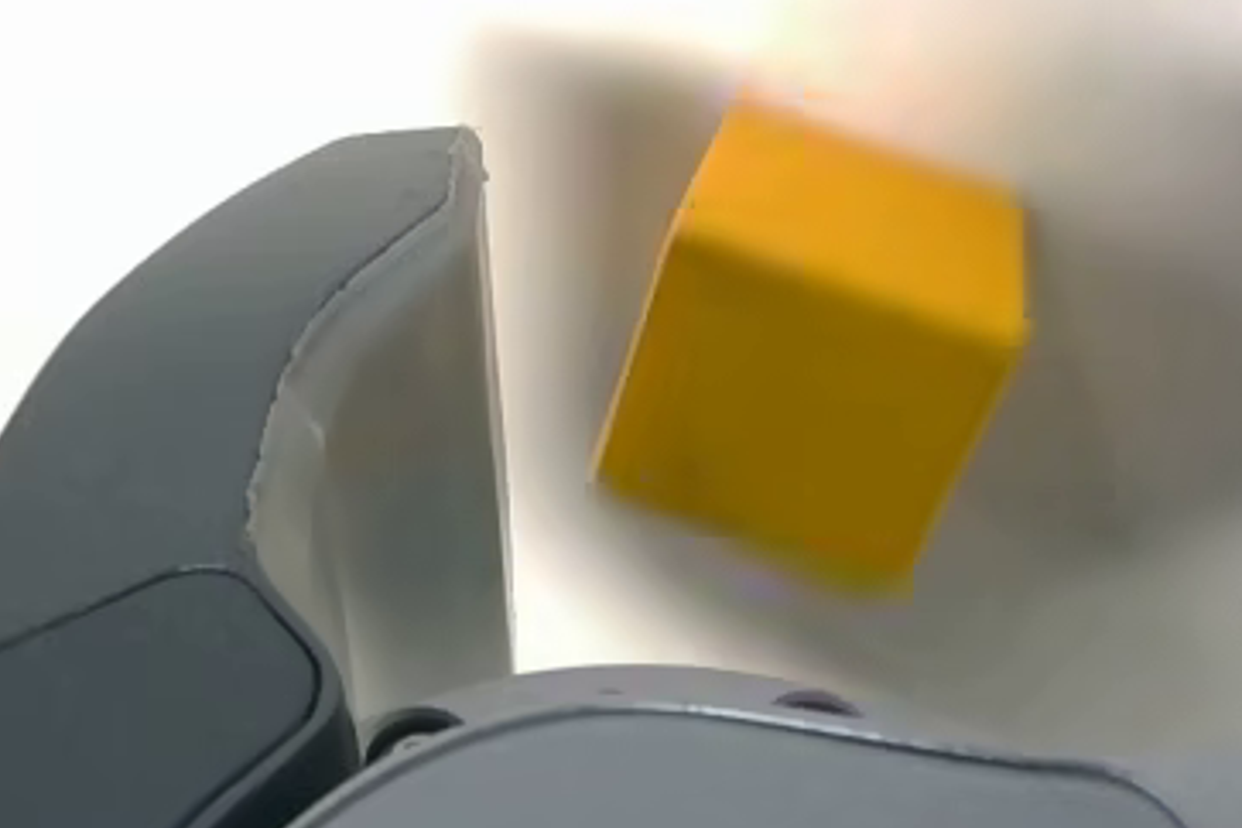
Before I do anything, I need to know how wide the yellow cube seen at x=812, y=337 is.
0.039 m
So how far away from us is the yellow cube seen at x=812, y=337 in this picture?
0.149 m
